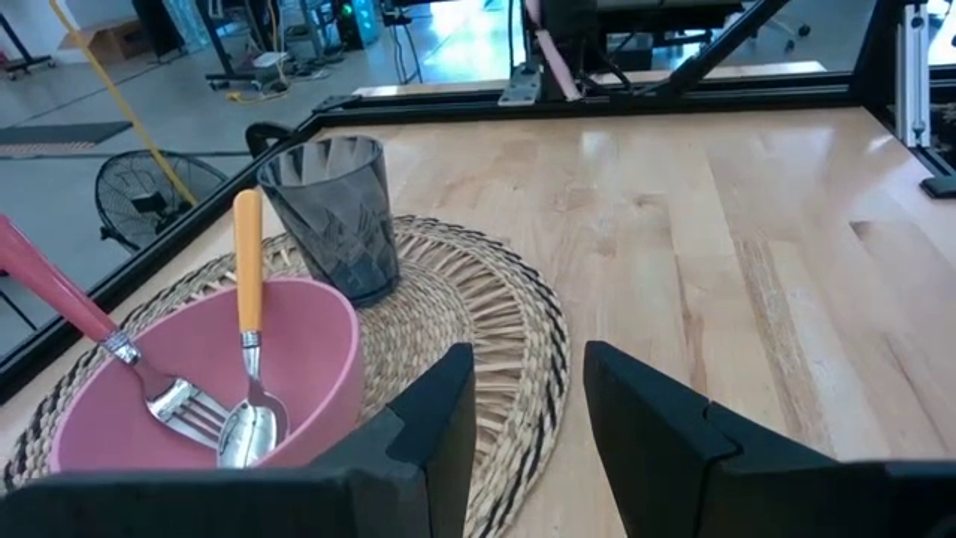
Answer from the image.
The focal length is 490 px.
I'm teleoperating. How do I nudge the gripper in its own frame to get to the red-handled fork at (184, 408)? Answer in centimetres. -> 18.6cm to the left, 11.6cm down, 14.2cm forward
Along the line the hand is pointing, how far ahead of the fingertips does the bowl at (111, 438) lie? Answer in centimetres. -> 11.1cm
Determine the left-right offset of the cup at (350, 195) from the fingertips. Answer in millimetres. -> 100mm to the left
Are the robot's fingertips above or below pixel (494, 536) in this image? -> above
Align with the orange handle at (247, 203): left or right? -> left
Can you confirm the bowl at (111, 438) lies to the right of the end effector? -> no
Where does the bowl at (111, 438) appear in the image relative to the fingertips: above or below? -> below
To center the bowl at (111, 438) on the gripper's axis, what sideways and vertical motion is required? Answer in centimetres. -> 20.7cm to the left, 11.3cm down
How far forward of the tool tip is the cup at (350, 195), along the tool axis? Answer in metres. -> 0.228m
